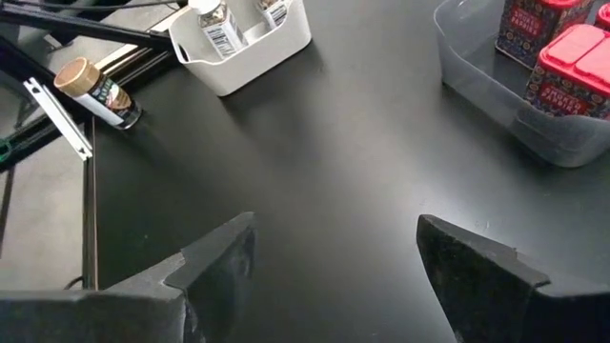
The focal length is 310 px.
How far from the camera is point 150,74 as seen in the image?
0.591 m

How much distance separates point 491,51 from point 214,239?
40.4 cm

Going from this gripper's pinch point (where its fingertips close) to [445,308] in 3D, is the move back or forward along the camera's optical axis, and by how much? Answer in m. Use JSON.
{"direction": "back", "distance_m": 0.019}

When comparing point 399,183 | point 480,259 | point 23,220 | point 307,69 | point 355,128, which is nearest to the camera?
point 480,259

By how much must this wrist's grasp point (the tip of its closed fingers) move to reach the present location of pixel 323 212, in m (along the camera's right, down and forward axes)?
(0.005, 0.023, 0.231)

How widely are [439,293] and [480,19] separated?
35.7 cm

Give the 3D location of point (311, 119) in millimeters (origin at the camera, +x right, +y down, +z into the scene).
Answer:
(2, -73, 411)

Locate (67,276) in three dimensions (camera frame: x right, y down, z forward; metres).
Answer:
(-0.332, 0.139, 0.419)

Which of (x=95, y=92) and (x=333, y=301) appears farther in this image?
(x=95, y=92)

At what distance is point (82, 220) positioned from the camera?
46.5cm

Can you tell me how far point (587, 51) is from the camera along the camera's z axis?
236 mm

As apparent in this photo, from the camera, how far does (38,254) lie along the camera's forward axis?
459 mm

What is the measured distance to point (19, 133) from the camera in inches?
24.17

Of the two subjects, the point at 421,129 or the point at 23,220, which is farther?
the point at 23,220

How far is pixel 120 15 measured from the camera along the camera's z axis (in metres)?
0.774

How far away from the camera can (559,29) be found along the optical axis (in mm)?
283

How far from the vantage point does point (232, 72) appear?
45.4 cm

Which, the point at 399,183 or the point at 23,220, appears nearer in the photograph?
the point at 399,183

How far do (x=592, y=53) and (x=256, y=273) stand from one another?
350mm

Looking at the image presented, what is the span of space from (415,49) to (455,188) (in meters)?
0.208

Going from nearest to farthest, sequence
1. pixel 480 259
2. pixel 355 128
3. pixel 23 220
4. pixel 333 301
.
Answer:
pixel 480 259 < pixel 333 301 < pixel 355 128 < pixel 23 220

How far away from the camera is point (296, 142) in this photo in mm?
400

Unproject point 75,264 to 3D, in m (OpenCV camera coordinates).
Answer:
(-0.324, 0.124, 0.425)

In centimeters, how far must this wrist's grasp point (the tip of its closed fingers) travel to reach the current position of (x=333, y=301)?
20.9

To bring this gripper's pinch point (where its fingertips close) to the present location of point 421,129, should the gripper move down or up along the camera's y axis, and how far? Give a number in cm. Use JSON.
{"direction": "up", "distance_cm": 7.0}

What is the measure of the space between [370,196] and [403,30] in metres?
0.257

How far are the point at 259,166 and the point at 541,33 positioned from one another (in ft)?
1.092
